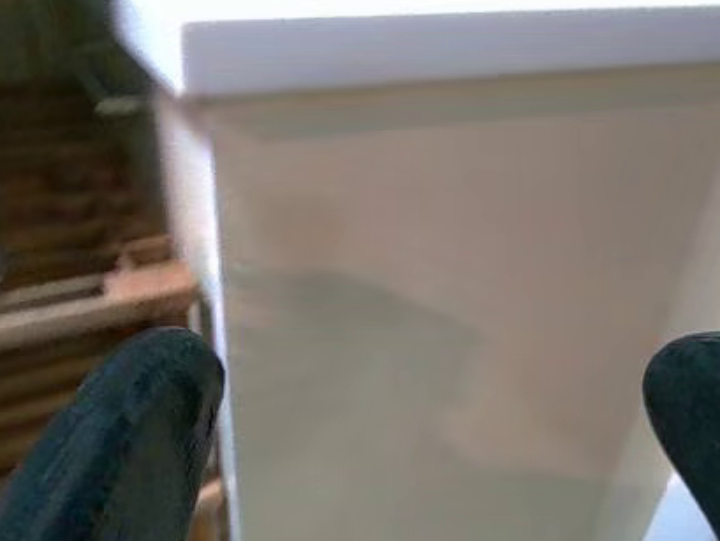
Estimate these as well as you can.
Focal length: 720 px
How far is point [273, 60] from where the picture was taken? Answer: Roughly 33.0 centimetres
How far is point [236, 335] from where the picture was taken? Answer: Roughly 41.1 centimetres
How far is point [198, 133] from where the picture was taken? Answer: Roughly 34.6 centimetres
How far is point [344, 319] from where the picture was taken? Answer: Roughly 44.0 centimetres
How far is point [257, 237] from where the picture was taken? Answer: Roughly 38.3 centimetres
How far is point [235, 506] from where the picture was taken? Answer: Roughly 49.3 centimetres
